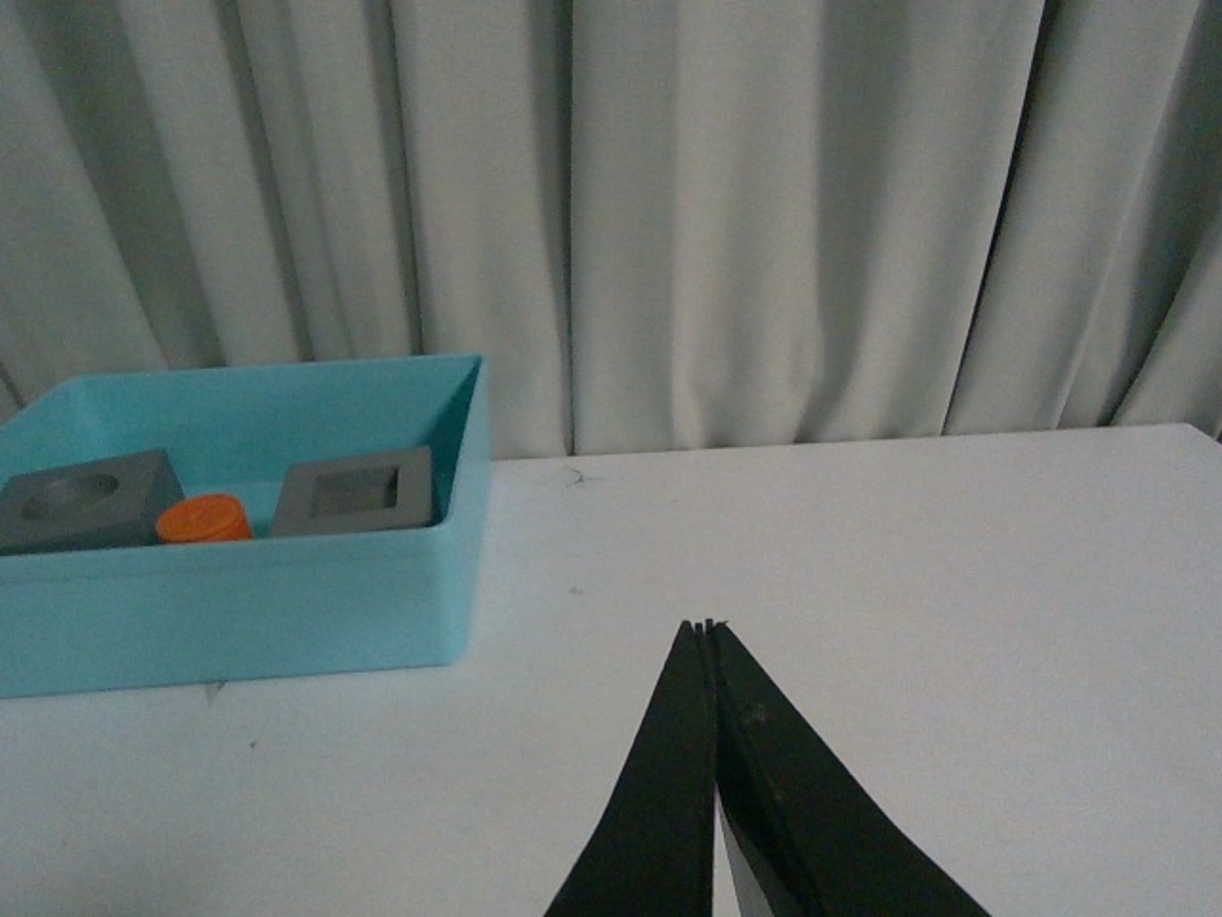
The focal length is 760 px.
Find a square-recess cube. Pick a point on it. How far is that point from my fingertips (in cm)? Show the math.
Where the fingertips would meet: at (671, 638), depth: about 10.0 cm
Square-recess cube: at (375, 491), depth: about 46.7 cm
Ahead = object depth - fingertip depth = 46.7 - 10.0 = 36.7 cm
Right of the fingertips: about -15.3 cm
Down from the fingertips: about -0.8 cm
Distance = sqrt(ahead^2 + right^2 + down^2) = sqrt(36.7^2 + (-15.3)^2 + (-0.8)^2) = 39.8 cm
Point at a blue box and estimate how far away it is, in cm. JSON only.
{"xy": [367, 600], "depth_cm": 41.1}
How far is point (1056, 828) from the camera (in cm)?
35.4
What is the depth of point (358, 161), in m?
0.506
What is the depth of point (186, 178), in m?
0.504
